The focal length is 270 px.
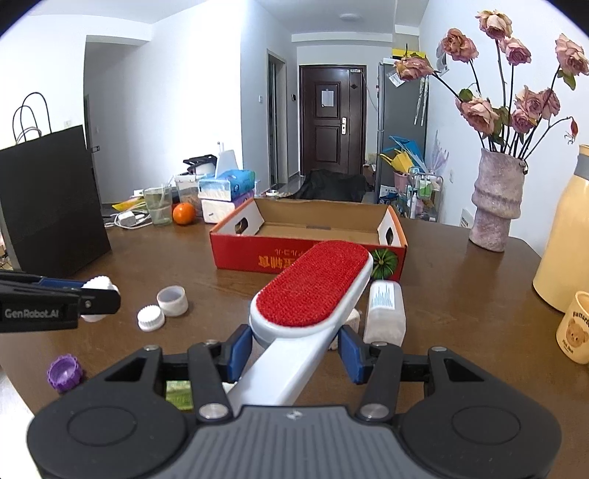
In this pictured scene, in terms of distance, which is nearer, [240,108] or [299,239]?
[299,239]

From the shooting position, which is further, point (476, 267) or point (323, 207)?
point (323, 207)

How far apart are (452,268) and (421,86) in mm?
2900

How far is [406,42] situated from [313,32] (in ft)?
5.627

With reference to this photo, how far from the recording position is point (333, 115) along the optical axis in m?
4.283

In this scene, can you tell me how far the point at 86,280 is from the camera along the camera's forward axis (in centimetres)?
45.6

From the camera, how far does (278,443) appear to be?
46 mm

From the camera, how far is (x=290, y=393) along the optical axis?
9.9 centimetres

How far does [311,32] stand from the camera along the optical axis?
331.8 cm

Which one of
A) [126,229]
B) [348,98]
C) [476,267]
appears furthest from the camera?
[348,98]

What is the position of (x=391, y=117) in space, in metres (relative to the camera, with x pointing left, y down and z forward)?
(-1.075, -1.676, 2.625)

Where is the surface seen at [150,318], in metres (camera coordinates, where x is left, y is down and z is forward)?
(0.205, 0.072, 0.342)

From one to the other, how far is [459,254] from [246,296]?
465 mm

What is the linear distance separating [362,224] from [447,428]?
60.8 cm

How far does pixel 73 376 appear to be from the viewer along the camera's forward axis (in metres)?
0.229

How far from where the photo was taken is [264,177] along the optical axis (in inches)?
140.32

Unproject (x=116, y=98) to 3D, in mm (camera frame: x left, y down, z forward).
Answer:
(2594, -2422, 2759)

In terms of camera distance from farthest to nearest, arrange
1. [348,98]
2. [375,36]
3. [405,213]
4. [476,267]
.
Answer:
[348,98] > [375,36] > [405,213] > [476,267]

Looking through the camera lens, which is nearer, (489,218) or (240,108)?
(489,218)

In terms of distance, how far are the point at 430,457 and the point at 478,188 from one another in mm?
690

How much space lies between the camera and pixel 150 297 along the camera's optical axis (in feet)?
1.350

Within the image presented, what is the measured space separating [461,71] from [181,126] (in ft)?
9.709

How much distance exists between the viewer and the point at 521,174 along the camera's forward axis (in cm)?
44.0
